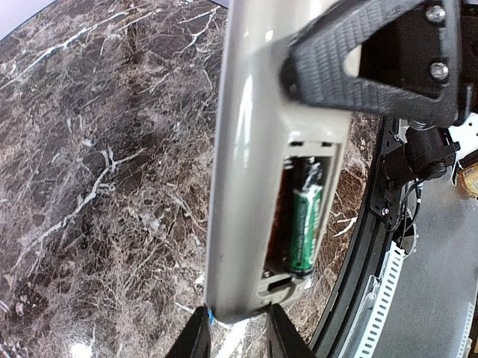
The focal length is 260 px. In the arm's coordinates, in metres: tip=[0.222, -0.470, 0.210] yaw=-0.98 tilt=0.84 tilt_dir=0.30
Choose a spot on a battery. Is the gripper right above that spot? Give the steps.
Battery: at (308, 188)
Where the gripper would land: (238, 315)
Error right in the picture ≈ 0.014 m
Error up in the picture ≈ 0.044 m
Picture right, in the arm's axes = (cos(yaw), sin(yaw)) = (cos(-0.98), sin(-0.98)) = (0.557, -0.830)
Picture up, in the arm's axes = (-sin(yaw), cos(yaw)) = (0.830, 0.557)
Move = error right * picture right + error up * picture up = 0.014 * (0.557, -0.830) + 0.044 * (0.830, 0.557) = (0.044, 0.013) m
Goal = tip + move = (0.222, -0.470) + (0.044, 0.013) = (0.266, -0.457) m
Distance to move = sqrt(0.044^2 + 0.013^2) = 0.046 m
Lined up (within 0.02 m)? 0.046 >= 0.02, so no
